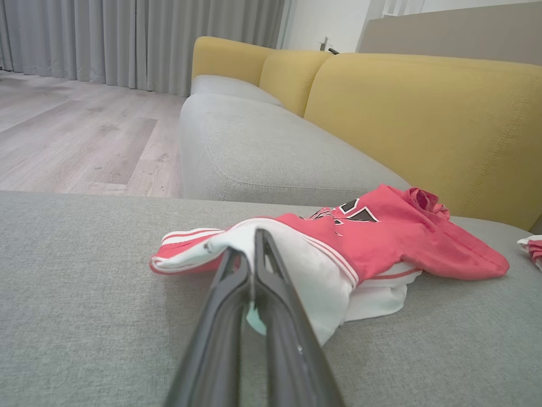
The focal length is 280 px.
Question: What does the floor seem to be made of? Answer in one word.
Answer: Wood

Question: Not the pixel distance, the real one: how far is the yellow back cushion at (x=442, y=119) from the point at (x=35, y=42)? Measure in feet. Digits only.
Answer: 12.5

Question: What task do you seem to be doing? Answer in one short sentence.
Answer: I seem to be picking up or handling a piece of clothing on a sofa.

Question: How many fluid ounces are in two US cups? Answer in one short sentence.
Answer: Two US cups hold 16 US fluid ounces.

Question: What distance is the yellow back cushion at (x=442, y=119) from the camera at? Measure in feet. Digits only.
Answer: 2.5

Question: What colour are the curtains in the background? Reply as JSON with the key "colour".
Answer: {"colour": "grey"}

